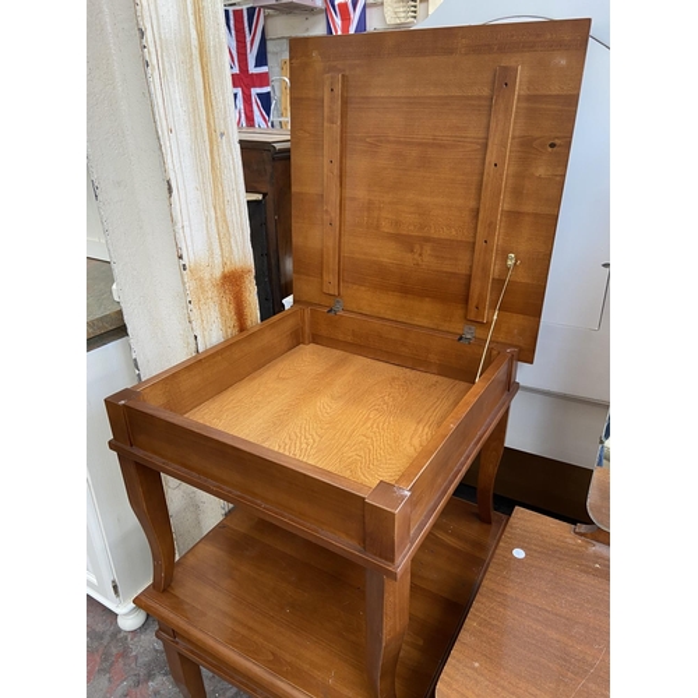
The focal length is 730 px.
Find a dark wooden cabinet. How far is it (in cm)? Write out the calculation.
Location: (274, 214)
Opposite edges: (264, 129), (275, 313)
Apparent span = sqrt((275 - 264)**2 + (313 - 129)**2) = 184 px
Physical span ~ 55.9 cm
Distance = focal length * physical span / apparent span = 730 * 55.9 / 184 = 221.8 cm
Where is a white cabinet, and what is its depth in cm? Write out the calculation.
Location: (109, 497)
Opposite edges: (101, 346), (123, 628)
Apparent span = sqrt((123 - 101)**2 + (628 - 346)**2) = 283 px
Physical span ~ 79.8 cm
Distance = focal length * physical span / apparent span = 730 * 79.8 / 283 = 205.8 cm
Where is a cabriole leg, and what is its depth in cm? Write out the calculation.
Location: (151, 517)
Opposite edges: (134, 461), (169, 584)
Apparent span = sqrt((169 - 134)**2 + (584 - 461)**2) = 128 px
Physical span ~ 28.8 cm
Distance = focal length * physical span / apparent span = 730 * 28.8 / 128 = 164.2 cm
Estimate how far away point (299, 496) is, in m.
1.371
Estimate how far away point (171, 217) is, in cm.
171.9
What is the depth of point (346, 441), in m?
1.581
